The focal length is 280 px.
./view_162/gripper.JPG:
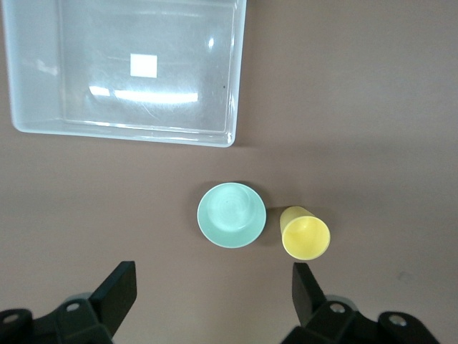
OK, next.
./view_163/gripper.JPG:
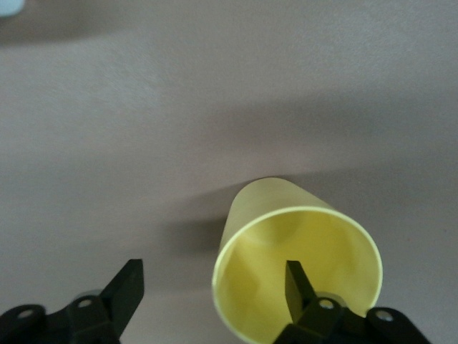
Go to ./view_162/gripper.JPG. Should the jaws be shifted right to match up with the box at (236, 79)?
Yes.

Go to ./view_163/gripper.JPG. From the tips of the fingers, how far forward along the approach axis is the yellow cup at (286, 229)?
4.3 centimetres.

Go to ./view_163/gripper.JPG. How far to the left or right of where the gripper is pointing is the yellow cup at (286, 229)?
Right: 5.1 centimetres.

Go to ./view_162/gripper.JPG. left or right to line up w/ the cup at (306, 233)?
Right.

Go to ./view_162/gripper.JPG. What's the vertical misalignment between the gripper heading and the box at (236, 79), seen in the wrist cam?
Up: 17.6 centimetres.

